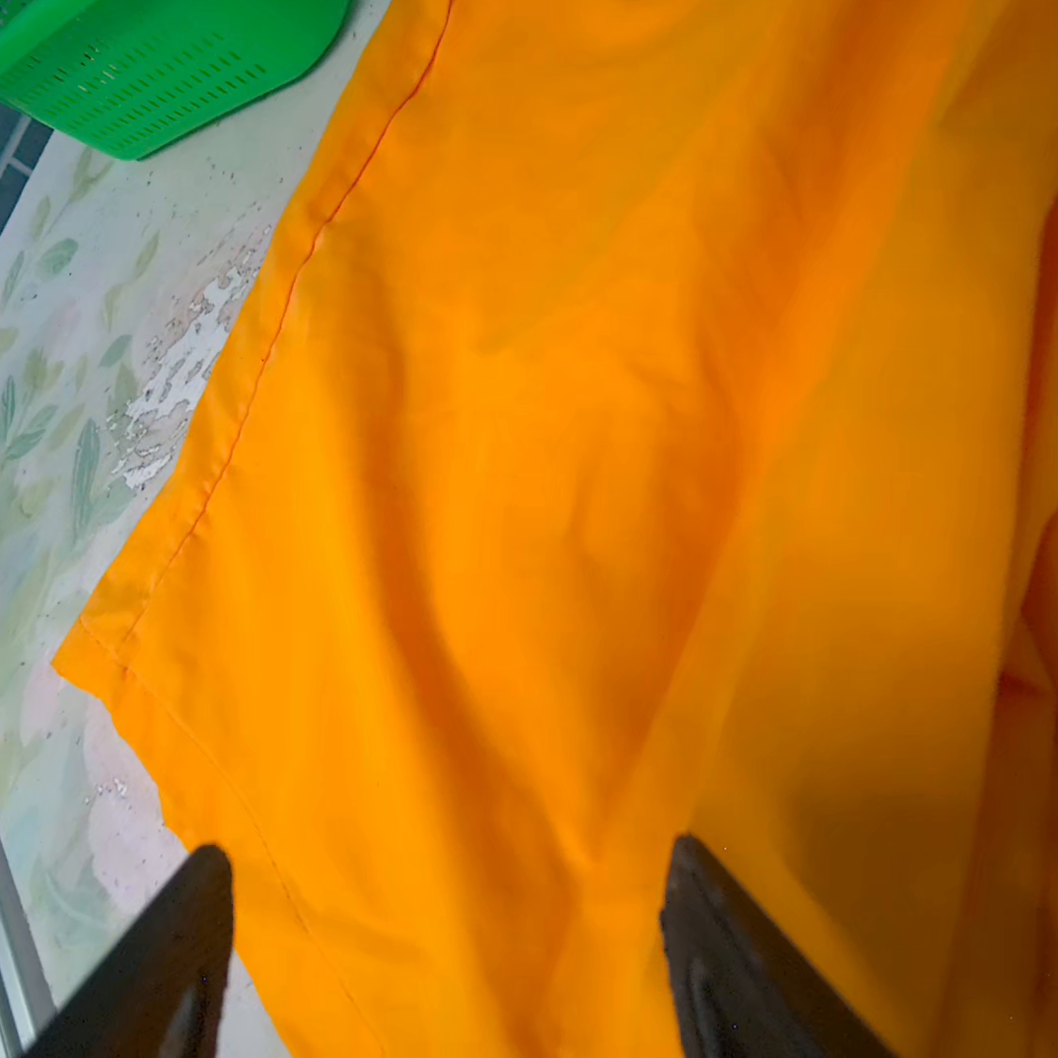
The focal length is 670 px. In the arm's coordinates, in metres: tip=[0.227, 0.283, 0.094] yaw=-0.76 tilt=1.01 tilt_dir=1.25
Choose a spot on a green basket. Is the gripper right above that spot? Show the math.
Green basket: pixel (139, 60)
Where the gripper would land: (613, 839)
Offset right in the image ~ -0.170 m
Offset up in the image ~ 0.307 m
Image right, in the arm's axes = (cos(yaw), sin(yaw)) = (cos(-0.76), sin(-0.76)) = (0.725, -0.689)
Image up, in the arm's axes = (-sin(yaw), cos(yaw)) = (0.689, 0.725)
Move = offset right * image right + offset up * image up = -0.170 * (0.725, -0.689) + 0.307 * (0.689, 0.725) = (0.088, 0.340) m
New position = tip + move = (0.227, 0.283) + (0.088, 0.340) = (0.315, 0.623) m
Length of the move = sqrt(0.088**2 + 0.340**2) = 0.351 m
Lined up (within 0.02 m)? 0.351 >= 0.02, so no
